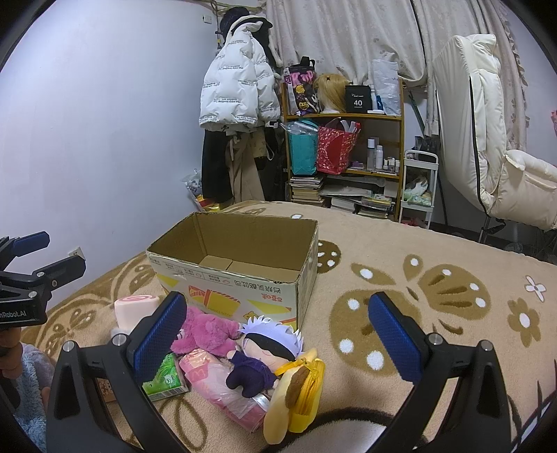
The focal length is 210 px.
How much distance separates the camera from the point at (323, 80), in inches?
I'd say 39.0in.
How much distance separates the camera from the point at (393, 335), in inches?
I'd say 3.0in.
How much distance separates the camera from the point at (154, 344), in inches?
I'd say 2.6in.
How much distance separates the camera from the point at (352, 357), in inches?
I'd say 9.1in.
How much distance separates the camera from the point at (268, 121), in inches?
I'd say 43.0in.
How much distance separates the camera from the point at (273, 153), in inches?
I'd say 53.3in.
